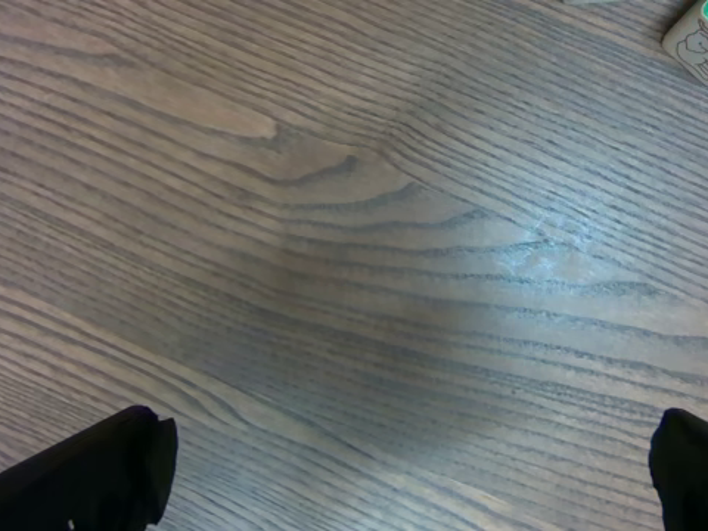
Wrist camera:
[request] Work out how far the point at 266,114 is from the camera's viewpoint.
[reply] 224 mm from the camera.
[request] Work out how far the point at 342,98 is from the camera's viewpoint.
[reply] 219 mm from the camera.
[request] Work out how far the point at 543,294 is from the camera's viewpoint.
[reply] 210 mm from the camera.
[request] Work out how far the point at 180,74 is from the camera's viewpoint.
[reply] 228 mm from the camera.
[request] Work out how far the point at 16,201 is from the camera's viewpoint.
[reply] 242 mm from the camera.
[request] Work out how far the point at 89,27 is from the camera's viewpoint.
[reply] 233 mm from the camera.
